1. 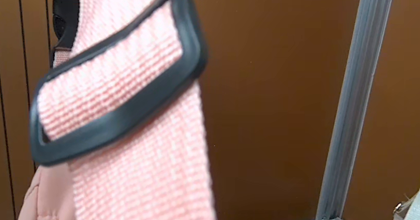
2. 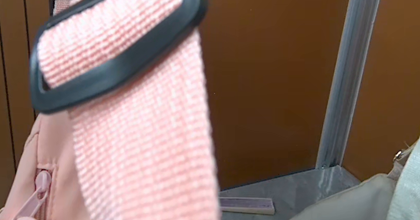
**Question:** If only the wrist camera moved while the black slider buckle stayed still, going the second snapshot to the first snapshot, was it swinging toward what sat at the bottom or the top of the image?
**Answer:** The top

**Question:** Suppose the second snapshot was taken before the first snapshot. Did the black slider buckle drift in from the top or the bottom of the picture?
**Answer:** The top

